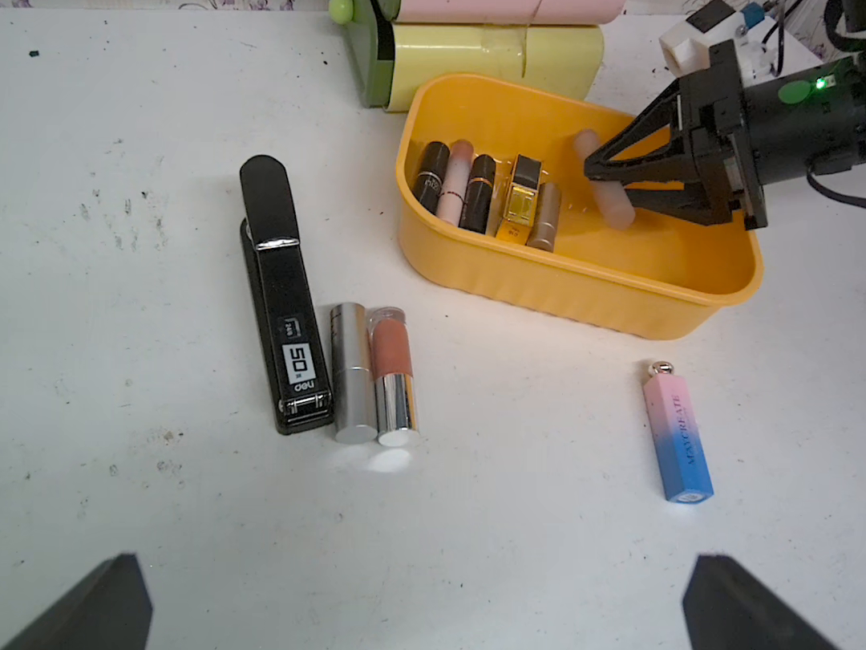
Suppose a toss meant for the silver lipstick seen at (352, 372) hit the pink-to-blue lipstick seen at (677, 429) instead. Did it go wide to the left or right of the target, as seen by the camera? Answer in JSON. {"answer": "right"}
Does the stapler fall inside the left half of the frame? Answer in JSON. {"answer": "yes"}
Someone faces the lens and wants the pink-to-blue lipstick seen at (677, 429). Starting from the stapler, which way should they reach, their left or right? Answer in JSON. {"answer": "left"}
Once the photo is flipped top to bottom, which side of the frame holds the storage box seen at (573, 295), left or right? Answer in JSON. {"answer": "right"}
After turning this image 90 degrees to the left, is the storage box seen at (573, 295) in the top or bottom half? Answer in JSON. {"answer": "top"}
